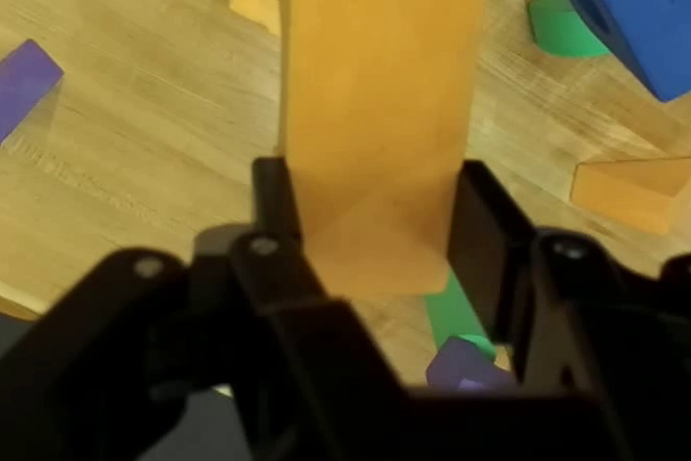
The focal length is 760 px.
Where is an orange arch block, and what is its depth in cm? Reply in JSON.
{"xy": [384, 62], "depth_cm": 15.5}
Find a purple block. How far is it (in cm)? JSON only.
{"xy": [2, 95], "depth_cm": 56.3}
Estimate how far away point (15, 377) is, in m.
0.093
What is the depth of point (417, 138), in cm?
16.2
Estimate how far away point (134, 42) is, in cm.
57.4
